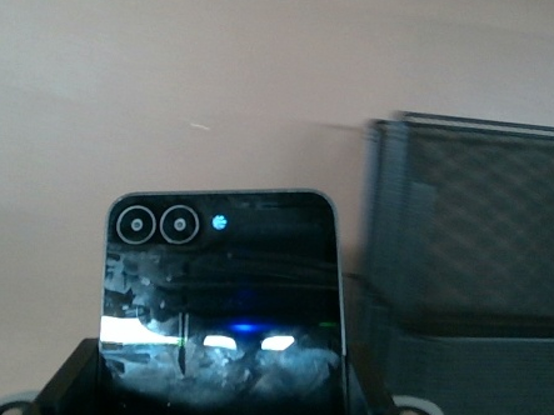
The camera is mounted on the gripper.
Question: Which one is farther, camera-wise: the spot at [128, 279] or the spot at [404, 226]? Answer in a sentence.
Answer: The spot at [404, 226] is the farther one.

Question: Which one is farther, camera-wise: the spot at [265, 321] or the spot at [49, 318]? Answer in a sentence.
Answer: The spot at [49, 318] is the farther one.

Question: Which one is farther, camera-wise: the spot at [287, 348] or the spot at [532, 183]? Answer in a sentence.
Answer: The spot at [532, 183] is the farther one.

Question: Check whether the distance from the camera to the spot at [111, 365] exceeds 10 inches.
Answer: No.

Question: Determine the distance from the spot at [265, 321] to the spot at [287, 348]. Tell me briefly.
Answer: 0.4 inches

